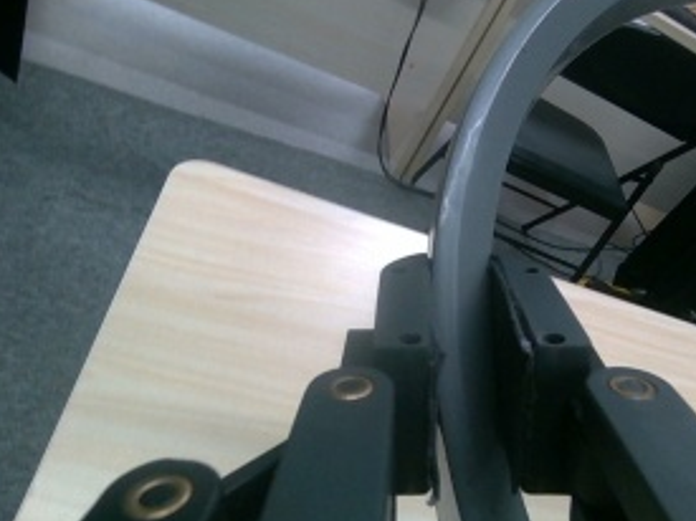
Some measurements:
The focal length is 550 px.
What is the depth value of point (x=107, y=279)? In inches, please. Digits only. 43.3
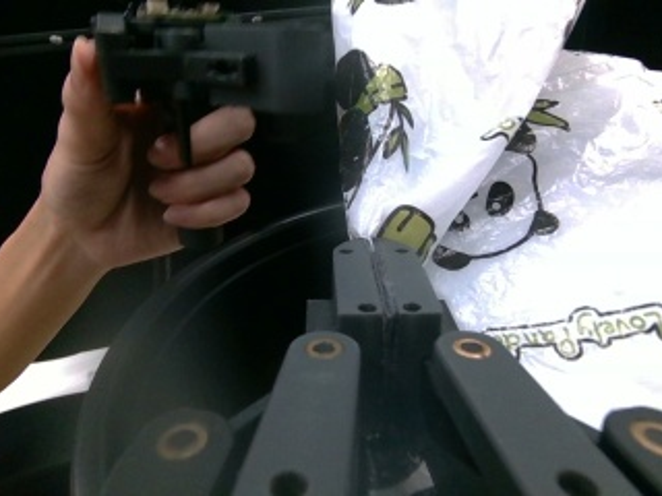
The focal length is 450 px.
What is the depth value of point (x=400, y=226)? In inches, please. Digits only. 4.4
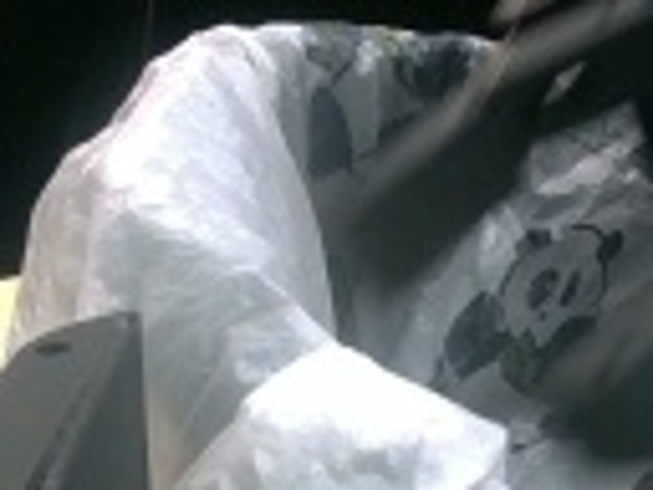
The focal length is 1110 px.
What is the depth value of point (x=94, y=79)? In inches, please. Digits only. 66.0
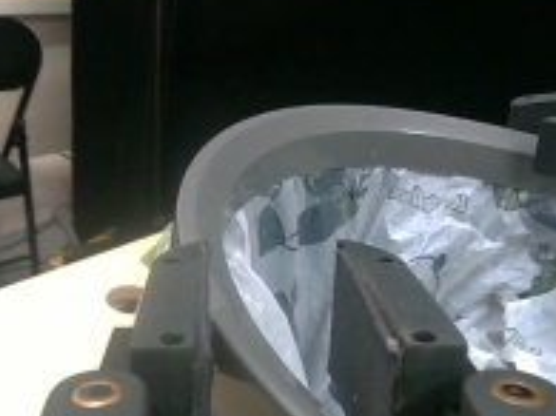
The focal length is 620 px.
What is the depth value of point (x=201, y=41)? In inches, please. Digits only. 66.5
